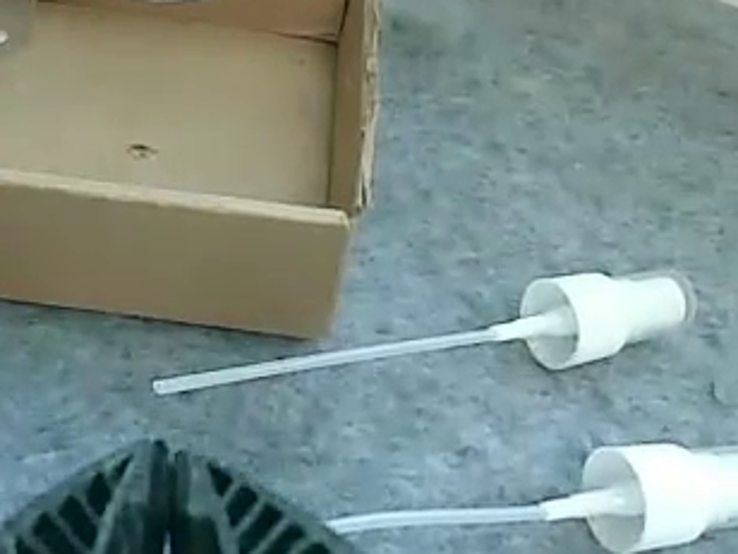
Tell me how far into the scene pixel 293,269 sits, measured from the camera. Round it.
Approximately 25 centimeters.
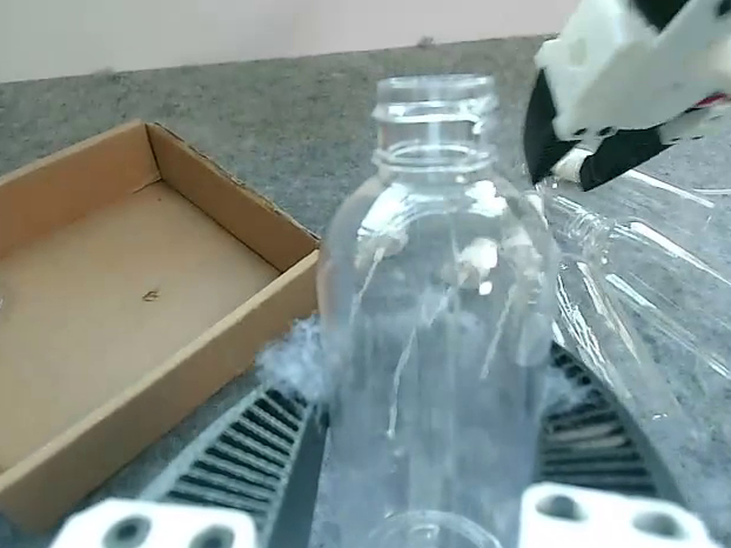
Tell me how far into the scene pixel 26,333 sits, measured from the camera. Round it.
Approximately 25 centimeters.
